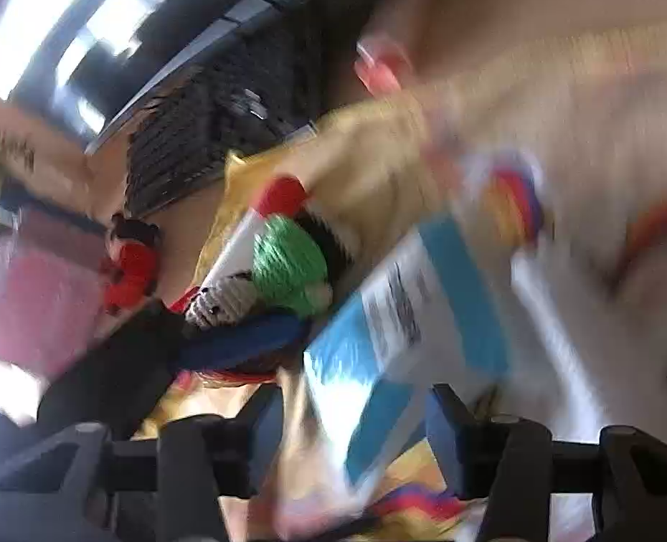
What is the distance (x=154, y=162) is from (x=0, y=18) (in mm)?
279

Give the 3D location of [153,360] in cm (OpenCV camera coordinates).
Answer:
(-7.6, 3.8, 21.7)

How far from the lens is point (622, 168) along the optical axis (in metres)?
0.195

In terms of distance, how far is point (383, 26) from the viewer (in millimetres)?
344

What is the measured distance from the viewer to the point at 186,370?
222 millimetres

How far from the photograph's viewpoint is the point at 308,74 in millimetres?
404

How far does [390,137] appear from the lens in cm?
33.1

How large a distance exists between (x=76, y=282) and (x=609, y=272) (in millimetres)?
657

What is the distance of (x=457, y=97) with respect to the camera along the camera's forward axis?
29.4 cm

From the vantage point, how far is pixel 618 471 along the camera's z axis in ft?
0.229

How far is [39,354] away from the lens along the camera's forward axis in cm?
66.7

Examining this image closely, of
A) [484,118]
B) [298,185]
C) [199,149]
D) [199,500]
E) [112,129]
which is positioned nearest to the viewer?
[199,500]

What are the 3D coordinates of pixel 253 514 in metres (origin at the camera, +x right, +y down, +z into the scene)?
(-0.048, 0.144, 0.292)

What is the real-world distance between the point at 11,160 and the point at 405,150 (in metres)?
1.226

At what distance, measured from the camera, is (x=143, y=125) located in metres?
0.659

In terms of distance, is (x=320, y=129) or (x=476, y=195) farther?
(x=320, y=129)

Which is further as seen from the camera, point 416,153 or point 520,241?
point 416,153

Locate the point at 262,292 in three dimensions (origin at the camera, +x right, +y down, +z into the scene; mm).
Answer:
(-40, 12, 305)

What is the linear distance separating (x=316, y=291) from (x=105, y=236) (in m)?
0.676

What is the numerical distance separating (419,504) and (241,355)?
0.100m

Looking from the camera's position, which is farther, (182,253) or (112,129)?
(112,129)

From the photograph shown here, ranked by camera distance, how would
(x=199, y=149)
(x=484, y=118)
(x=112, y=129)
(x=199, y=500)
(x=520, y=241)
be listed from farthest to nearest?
(x=112, y=129), (x=199, y=149), (x=484, y=118), (x=520, y=241), (x=199, y=500)

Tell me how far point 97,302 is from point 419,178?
0.548m
